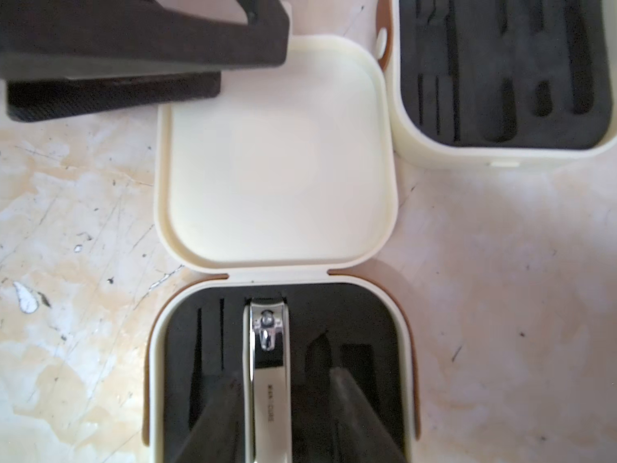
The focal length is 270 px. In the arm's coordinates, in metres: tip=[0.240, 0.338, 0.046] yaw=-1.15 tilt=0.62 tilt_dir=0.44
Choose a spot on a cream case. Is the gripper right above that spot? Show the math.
Cream case: pixel (408, 359)
Spot straight below the gripper: (283, 379)
Offset right in the picture ≈ 0.054 m
Offset up in the picture ≈ 0.008 m
Picture right, in the arm's axes = (cos(yaw), sin(yaw)) = (cos(-1.15), sin(-1.15)) = (0.408, -0.913)
Picture up, in the arm's axes = (-sin(yaw), cos(yaw)) = (0.913, 0.408)
Move = offset right * picture right + offset up * picture up = 0.054 * (0.408, -0.913) + 0.008 * (0.913, 0.408) = (0.029, -0.046) m
Goal = tip + move = (0.240, 0.338) + (0.029, -0.046) = (0.269, 0.292) m
Length of the move = sqrt(0.029^2 + (-0.046)^2) = 0.054 m
Lined up (within 0.02 m)? 0.054 >= 0.02, so no
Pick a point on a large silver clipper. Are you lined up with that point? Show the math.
Large silver clipper: pixel (269, 405)
Spot straight below the gripper: (283, 379)
Offset right in the picture ≈ -0.005 m
Offset up in the picture ≈ -0.010 m
Picture right, in the arm's axes = (cos(yaw), sin(yaw)) = (cos(-1.15), sin(-1.15)) = (0.408, -0.913)
Picture up, in the arm's axes = (-sin(yaw), cos(yaw)) = (0.913, 0.408)
Move = offset right * picture right + offset up * picture up = -0.005 * (0.408, -0.913) + (-0.010) * (0.913, 0.408) = (-0.011, 0.000) m
Goal = tip + move = (0.240, 0.338) + (-0.011, 0.000) = (0.229, 0.338) m
Length of the move = sqrt((-0.011)^2 + 0.000^2) = 0.011 m
Lined up (within 0.02 m)? 0.011 < 0.02, so yes
